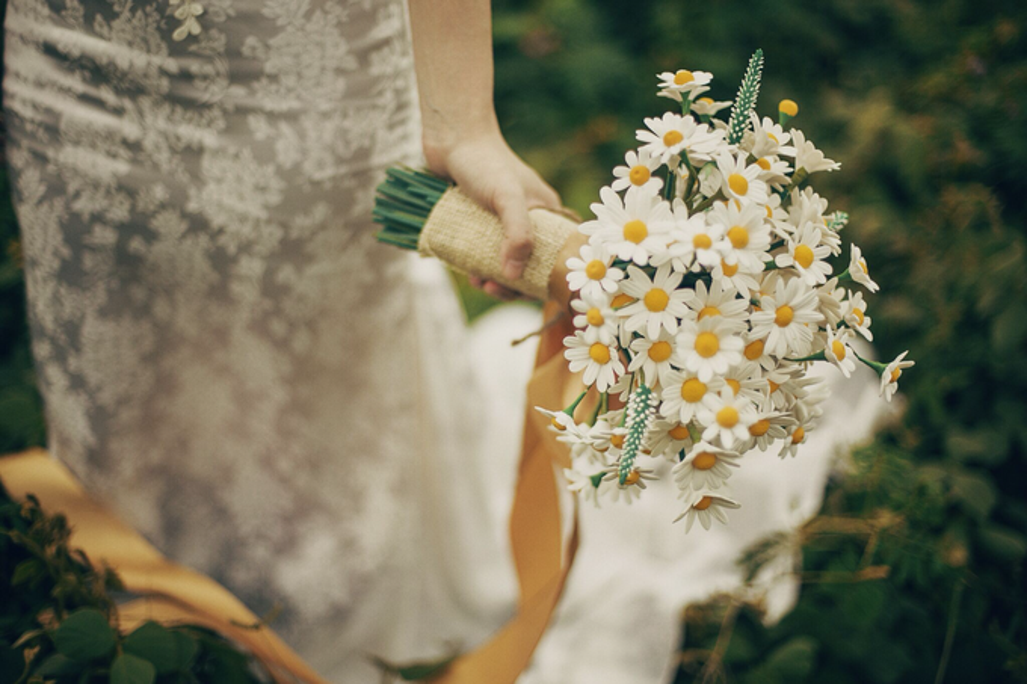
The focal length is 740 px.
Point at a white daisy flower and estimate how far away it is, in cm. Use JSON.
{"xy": [630, 224], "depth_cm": 42.7}
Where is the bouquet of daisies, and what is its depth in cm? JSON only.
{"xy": [683, 295], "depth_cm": 41.8}
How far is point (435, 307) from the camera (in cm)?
81.5
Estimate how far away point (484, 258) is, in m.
0.573
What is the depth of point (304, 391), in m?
0.738
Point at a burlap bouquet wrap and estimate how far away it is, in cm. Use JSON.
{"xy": [485, 240], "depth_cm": 56.9}
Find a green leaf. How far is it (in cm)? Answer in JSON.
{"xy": [160, 647], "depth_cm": 56.3}
